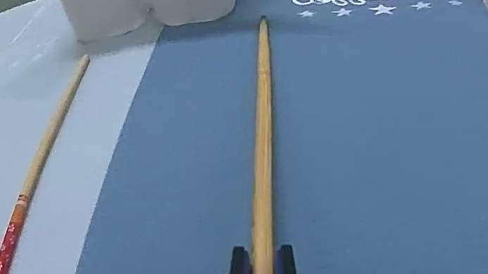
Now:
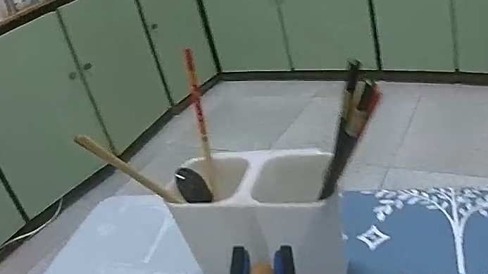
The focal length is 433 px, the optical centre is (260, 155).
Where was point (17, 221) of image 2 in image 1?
out of view
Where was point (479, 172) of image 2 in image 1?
hidden
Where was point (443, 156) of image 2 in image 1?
hidden
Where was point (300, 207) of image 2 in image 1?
out of view
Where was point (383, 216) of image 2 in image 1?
out of view
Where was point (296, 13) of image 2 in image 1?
out of view
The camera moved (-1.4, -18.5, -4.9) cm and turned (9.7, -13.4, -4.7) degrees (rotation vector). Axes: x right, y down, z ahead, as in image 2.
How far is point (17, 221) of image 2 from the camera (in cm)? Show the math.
Match in image 1: out of view, so can't triangulate
Depth ~ 147.1 cm
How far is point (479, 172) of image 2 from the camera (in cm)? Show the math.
Match in image 1: hidden, so can't triangulate
Depth ~ 125.4 cm
